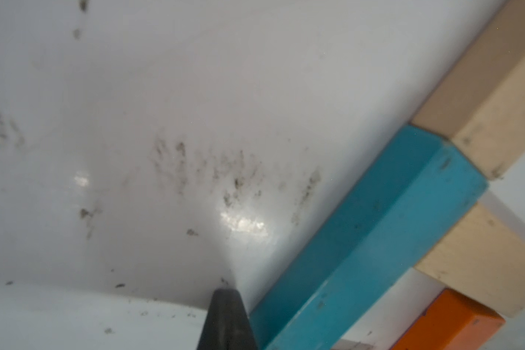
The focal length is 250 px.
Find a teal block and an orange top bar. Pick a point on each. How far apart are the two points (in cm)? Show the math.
Teal block: pixel (421, 186), depth ≈ 7.0 cm
Orange top bar: pixel (458, 323), depth ≈ 11.9 cm
Offset across the image ≈ 8.6 cm
Depth offset = 11.9 − 7.0 = 4.9 cm
Straight-line distance = √(offset across the image² + depth offset²) = √(8.6² + 4.9²) = 9.9 cm
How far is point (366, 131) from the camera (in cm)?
7.6
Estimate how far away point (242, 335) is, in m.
0.07
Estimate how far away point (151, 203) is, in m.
0.07
